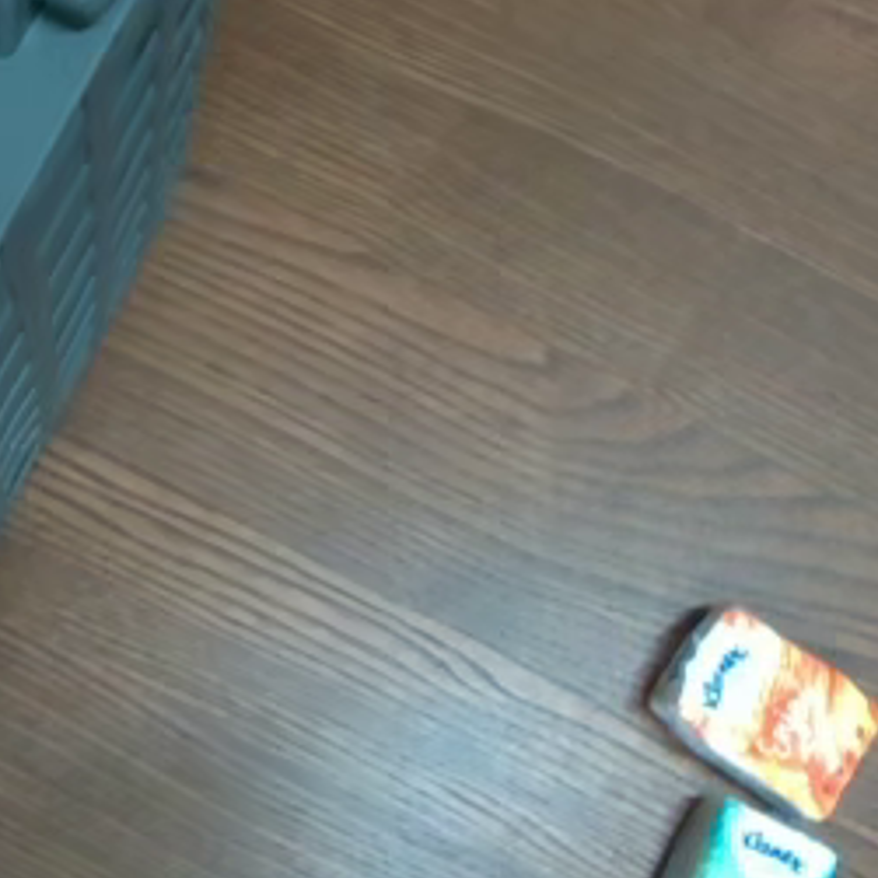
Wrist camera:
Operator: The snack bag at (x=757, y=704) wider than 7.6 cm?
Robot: No.
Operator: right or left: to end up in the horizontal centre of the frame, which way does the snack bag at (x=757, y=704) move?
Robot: Left.
